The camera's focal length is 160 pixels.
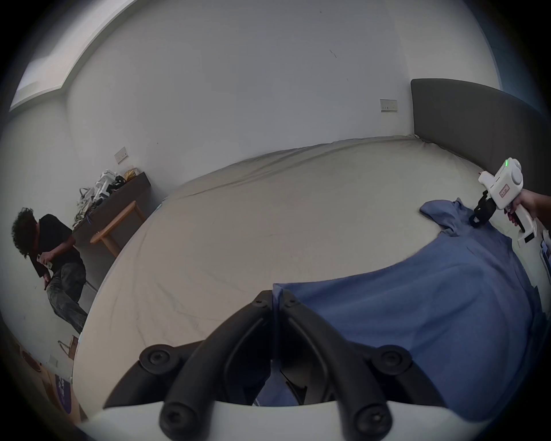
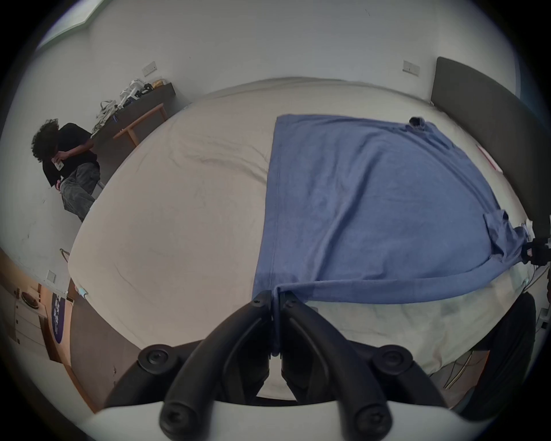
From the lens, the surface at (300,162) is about 29.1 centimeters away.
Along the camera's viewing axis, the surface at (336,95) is 57.2 centimeters out.
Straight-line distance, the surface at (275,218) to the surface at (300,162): 13.4 centimeters.
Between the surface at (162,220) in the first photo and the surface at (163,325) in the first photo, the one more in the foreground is the surface at (163,325) in the first photo.
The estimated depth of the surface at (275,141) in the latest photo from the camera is 34.7 centimeters.
